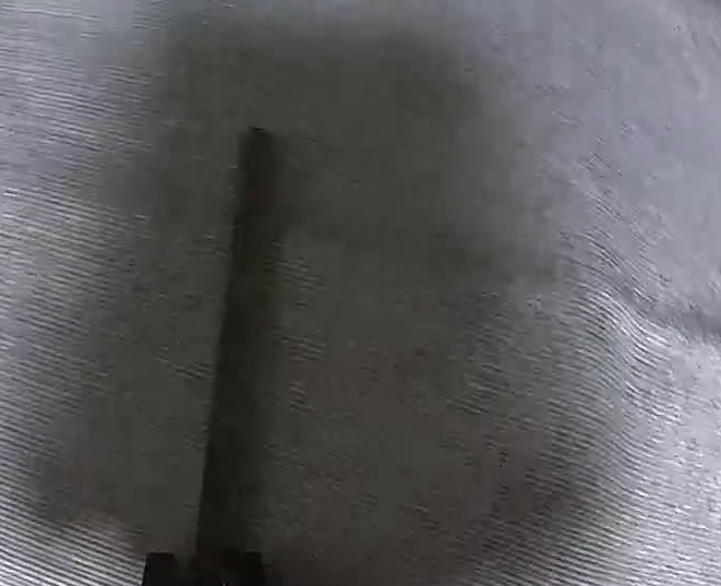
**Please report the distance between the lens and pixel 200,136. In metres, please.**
0.136 m from the camera.

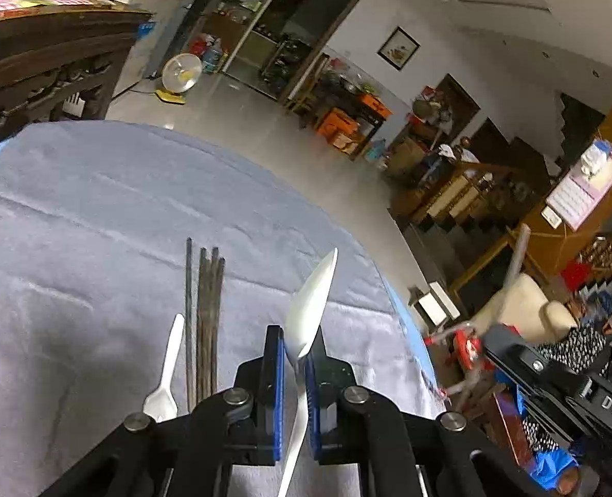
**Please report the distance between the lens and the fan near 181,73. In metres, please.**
2.109 m from the camera.

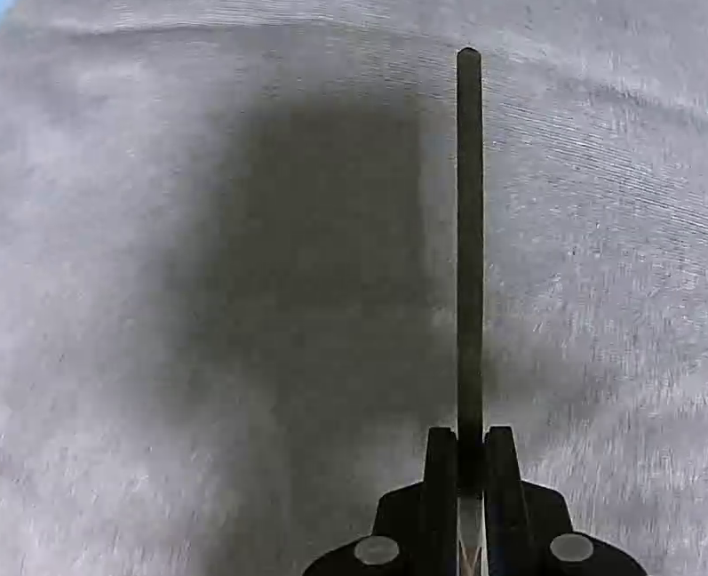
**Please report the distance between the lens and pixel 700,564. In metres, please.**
0.104 m from the camera.

